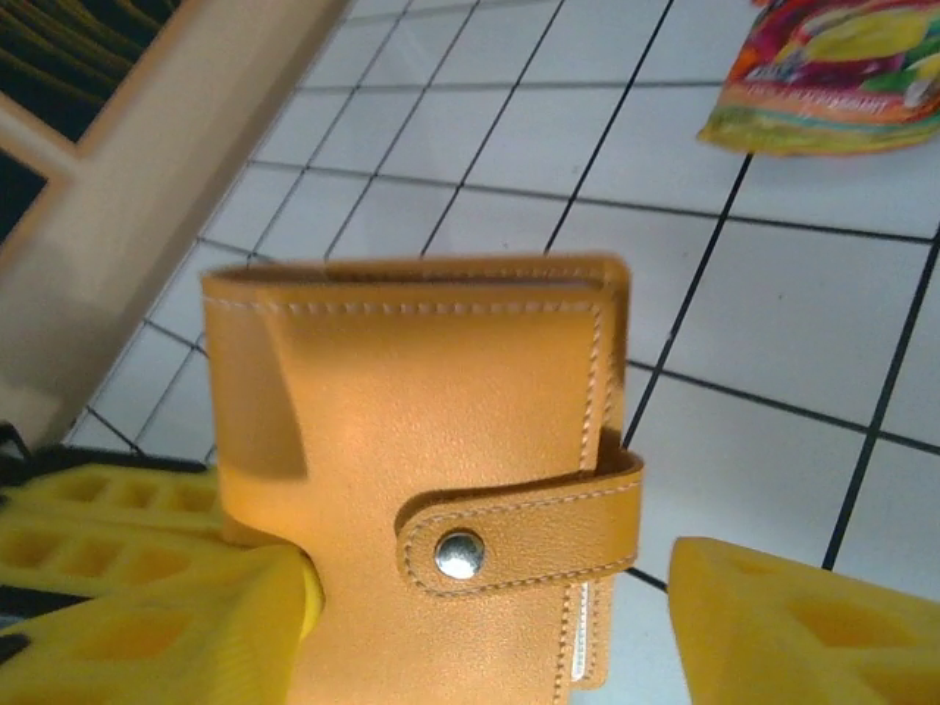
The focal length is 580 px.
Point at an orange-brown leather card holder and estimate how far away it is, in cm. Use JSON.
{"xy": [419, 411], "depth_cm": 10.1}
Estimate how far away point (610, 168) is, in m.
0.382
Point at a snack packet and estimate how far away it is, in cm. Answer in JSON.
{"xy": [833, 77], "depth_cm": 28.3}
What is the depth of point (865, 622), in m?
0.066
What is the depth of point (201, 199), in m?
0.668
